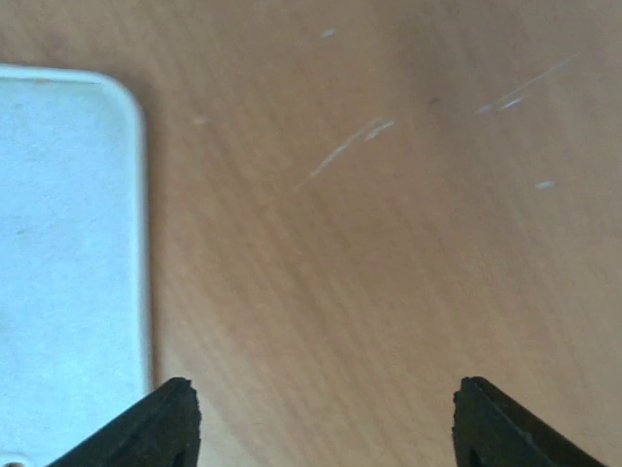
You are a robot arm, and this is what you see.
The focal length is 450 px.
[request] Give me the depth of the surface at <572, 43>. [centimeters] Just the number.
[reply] 17.4
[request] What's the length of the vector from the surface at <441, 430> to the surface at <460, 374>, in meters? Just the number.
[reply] 0.024
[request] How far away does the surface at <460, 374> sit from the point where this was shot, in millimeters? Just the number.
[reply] 176
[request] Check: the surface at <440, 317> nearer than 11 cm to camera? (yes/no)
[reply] no
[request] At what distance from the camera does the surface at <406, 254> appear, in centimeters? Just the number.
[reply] 16.8
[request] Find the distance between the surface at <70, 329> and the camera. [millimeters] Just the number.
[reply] 148
